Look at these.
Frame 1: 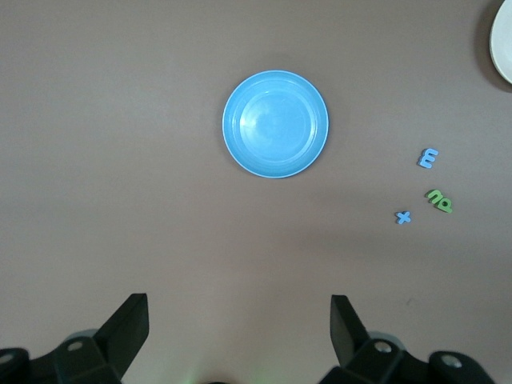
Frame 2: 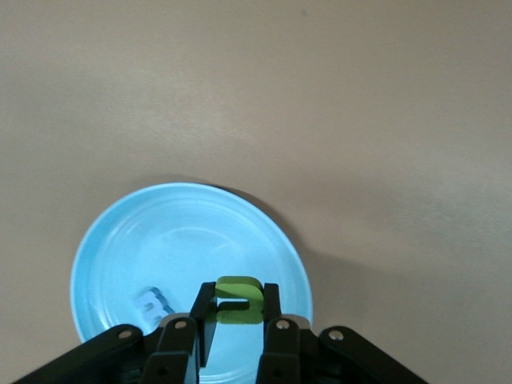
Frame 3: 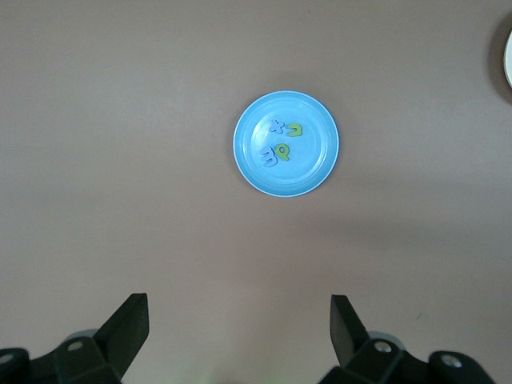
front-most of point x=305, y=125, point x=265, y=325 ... point x=305, y=125
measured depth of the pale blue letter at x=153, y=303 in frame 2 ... 0.27 metres
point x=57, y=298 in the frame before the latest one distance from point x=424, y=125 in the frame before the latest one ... 0.35 metres
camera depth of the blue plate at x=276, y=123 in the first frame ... 0.60 metres
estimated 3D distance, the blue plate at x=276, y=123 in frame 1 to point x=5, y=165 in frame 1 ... 0.56 metres
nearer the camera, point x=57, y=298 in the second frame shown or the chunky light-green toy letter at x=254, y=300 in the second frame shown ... the chunky light-green toy letter at x=254, y=300 in the second frame shown
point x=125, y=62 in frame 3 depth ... 0.60 metres
